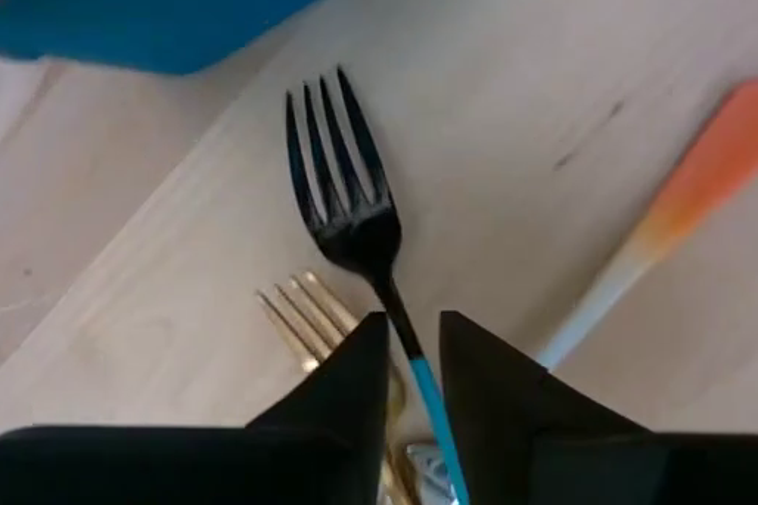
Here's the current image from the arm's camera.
Quick one: tapping the gold fork at (x=311, y=318) to move it farther from the blue handle at (x=426, y=383). right or left side, as seen in the image?
1: right
2: left
1: right
Suppose the robot is aiming for the blue handle at (x=426, y=383) but is positioned above the gold fork at (x=311, y=318) by mistake. To fix this, should it move left or right?
1: left
2: right
2: right
